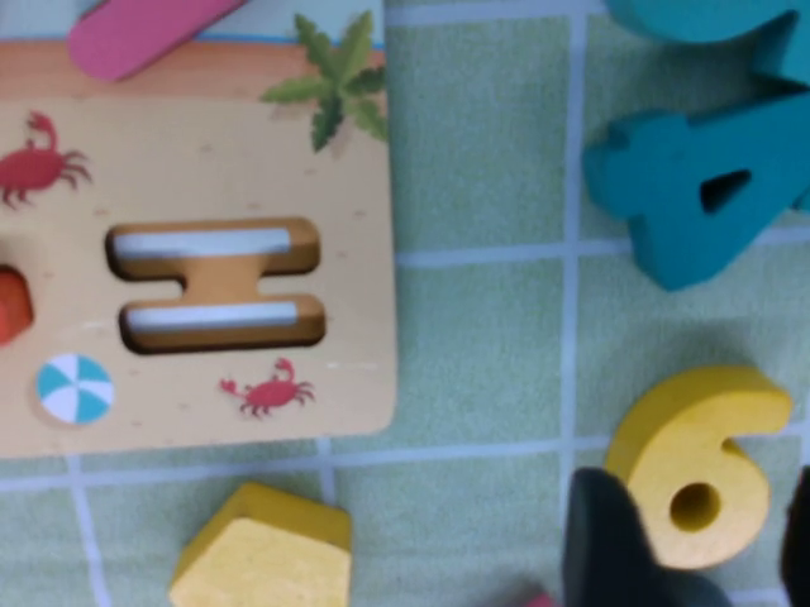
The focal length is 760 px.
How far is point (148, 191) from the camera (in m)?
0.123
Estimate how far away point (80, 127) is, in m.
0.119
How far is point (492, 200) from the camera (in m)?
0.131
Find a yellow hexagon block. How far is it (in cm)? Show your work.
Location: (274, 549)
Opposite edges: (190, 545), (349, 545)
Apparent span = 349 - 190 = 159 px
True span ≈ 3.1 cm
Depth = focal length * true span / apparent span = 760 * 3.1 / 159 = 14.8 cm
